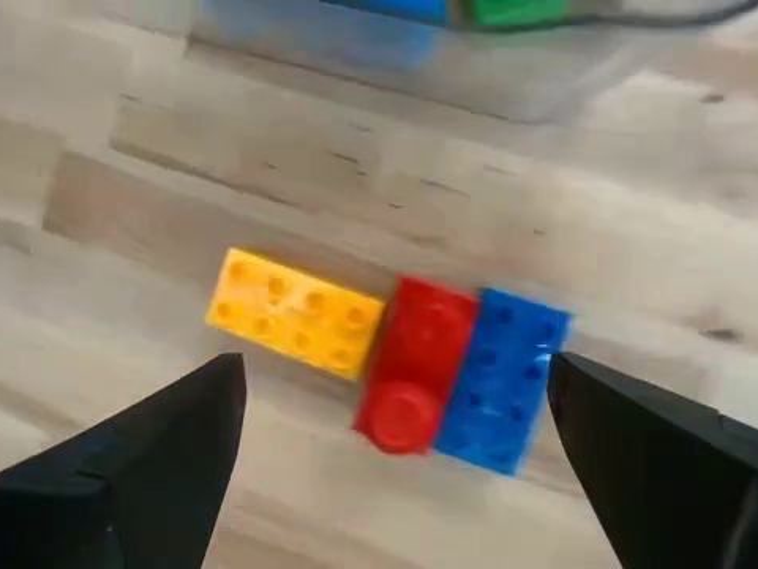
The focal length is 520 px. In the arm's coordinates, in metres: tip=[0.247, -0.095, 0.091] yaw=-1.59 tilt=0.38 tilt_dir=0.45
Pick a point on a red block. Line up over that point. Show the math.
Red block: at (433, 313)
Where the gripper would land: (421, 332)
Error right in the picture ≈ 0.005 m
Error up in the picture ≈ 0.007 m
Picture right, in the arm's axes = (cos(yaw), sin(yaw)) = (cos(-1.59), sin(-1.59)) = (-0.019, -1.000)
Picture up, in the arm's axes = (-sin(yaw), cos(yaw)) = (1.000, -0.019)
Move = error right × picture right + error up × picture up = 0.005 × (-0.019, -1.000) + 0.007 × (1.000, -0.019) = (0.007, -0.005) m
New position = tip + move = (0.247, -0.095) + (0.007, -0.005) = (0.254, -0.100) m
Length of the move = √(0.007² + (-0.005)²) = 0.009 m
Lined up before moving (within 0.02 m)? 0.009 < 0.02, so yes
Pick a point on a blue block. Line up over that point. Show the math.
Blue block: at (521, 329)
Where the gripper would land: (421, 332)
Error right in the picture ≈ 0.036 m
Error up in the picture ≈ 0.001 m
Picture right, in the arm's axes = (cos(yaw), sin(yaw)) = (cos(-1.59), sin(-1.59)) = (-0.019, -1.000)
Picture up, in the arm's axes = (-sin(yaw), cos(yaw)) = (1.000, -0.019)
Move = error right × picture right + error up × picture up = 0.036 × (-0.019, -1.000) + 0.001 × (1.000, -0.019) = (0.000, -0.036) m
New position = tip + move = (0.247, -0.095) + (0.000, -0.036) = (0.247, -0.131) m
Length of the move = √(0.000² + (-0.036)²) = 0.036 m
Lined up before moving (within 0.02 m)? 0.036 ≥ 0.02, so no
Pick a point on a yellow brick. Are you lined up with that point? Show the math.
Yellow brick: at (278, 307)
Where the gripper would land: (421, 332)
Error right in the picture ≈ -0.055 m
Error up in the picture ≈ 0.008 m
Picture right, in the arm's axes = (cos(yaw), sin(yaw)) = (cos(-1.59), sin(-1.59)) = (-0.019, -1.000)
Picture up, in the arm's axes = (-sin(yaw), cos(yaw)) = (1.000, -0.019)
Move = error right × picture right + error up × picture up = -0.055 × (-0.019, -1.000) + 0.008 × (1.000, -0.019) = (0.009, 0.055) m
New position = tip + move = (0.247, -0.095) + (0.009, 0.055) = (0.256, -0.040) m
Length of the move = √(0.009² + 0.055²) = 0.056 m
Lined up (within 0.02 m)? 0.056 ≥ 0.02, so no
